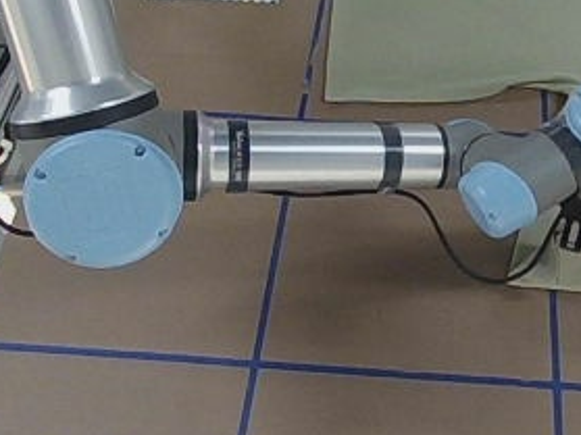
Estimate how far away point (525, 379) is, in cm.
100.9
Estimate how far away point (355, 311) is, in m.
1.064
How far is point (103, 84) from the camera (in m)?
0.605
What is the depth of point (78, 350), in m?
1.030
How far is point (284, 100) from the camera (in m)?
1.277
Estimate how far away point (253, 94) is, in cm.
128.3
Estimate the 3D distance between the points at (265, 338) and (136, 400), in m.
0.179
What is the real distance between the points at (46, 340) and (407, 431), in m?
0.500
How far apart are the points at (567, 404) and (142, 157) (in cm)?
65.7
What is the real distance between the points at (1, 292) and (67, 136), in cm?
61.8
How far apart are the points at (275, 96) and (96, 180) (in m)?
0.705
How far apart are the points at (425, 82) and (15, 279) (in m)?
0.690
